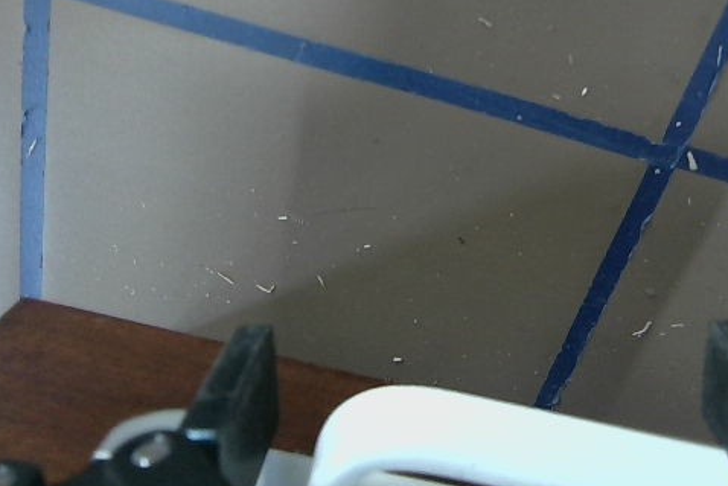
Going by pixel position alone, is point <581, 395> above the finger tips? No.
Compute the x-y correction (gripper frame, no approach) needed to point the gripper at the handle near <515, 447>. It's 0.009 m to the right and 0.043 m down.
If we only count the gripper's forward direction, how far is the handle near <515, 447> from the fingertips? 0.020 m in the pointing direction.
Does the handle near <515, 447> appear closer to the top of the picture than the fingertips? No.
